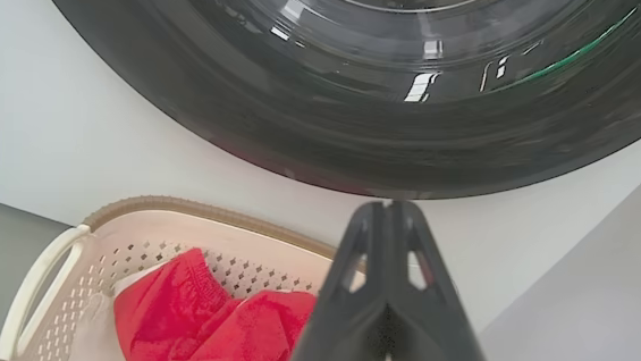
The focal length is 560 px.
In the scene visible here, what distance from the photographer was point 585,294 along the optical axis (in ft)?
2.969

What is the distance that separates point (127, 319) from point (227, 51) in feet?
0.784

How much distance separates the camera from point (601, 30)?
0.354 metres

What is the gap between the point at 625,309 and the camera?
0.917 m

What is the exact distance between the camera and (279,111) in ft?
1.560

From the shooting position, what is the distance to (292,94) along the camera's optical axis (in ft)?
1.533

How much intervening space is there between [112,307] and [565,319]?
0.671m

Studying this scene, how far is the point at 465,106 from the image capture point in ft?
1.367

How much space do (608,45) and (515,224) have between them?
21.4cm

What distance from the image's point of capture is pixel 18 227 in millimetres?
603

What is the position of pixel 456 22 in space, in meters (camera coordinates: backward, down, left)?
(-0.422, -0.126, -0.108)

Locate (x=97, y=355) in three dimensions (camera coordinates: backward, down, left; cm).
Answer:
(-50.3, 15.2, 19.2)

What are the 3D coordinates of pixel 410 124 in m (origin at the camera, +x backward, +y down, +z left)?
(-0.436, -0.046, -0.073)

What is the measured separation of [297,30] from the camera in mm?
461

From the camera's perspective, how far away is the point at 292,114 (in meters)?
0.473
